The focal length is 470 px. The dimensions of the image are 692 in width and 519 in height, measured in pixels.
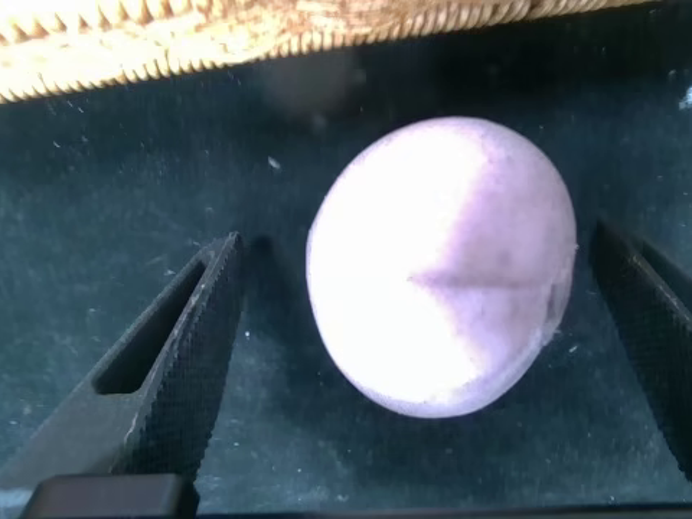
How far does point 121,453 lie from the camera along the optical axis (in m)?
0.067

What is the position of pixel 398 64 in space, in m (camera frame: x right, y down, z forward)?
(0.014, -0.052, 0.122)

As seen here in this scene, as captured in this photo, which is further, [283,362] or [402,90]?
[283,362]

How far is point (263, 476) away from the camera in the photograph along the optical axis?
0.159 meters

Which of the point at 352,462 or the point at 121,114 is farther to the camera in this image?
the point at 352,462

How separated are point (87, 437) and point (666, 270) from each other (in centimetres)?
11.0

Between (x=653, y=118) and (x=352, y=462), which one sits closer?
(x=653, y=118)

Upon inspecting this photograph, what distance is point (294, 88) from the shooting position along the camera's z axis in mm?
125

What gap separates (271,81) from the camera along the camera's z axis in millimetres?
125

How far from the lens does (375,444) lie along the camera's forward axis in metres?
0.155

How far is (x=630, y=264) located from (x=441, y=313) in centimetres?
4.8

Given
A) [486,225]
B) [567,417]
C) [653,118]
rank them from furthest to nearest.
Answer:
1. [567,417]
2. [653,118]
3. [486,225]

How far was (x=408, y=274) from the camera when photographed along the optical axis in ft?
0.279

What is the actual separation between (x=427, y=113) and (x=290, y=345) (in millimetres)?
80

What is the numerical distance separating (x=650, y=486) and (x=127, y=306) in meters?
0.186

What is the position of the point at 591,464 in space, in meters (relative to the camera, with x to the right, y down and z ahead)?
(0.085, 0.071, 0.154)

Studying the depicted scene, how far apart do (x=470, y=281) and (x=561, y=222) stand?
25mm

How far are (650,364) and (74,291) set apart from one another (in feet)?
0.504

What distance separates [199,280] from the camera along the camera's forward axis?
0.349 feet

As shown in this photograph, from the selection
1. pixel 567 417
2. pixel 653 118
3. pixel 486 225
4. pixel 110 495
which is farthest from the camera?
pixel 567 417

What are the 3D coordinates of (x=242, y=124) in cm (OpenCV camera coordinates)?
(-2.8, -3.7, 12.9)

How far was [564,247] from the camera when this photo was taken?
9.2cm

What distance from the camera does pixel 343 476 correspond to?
0.158m
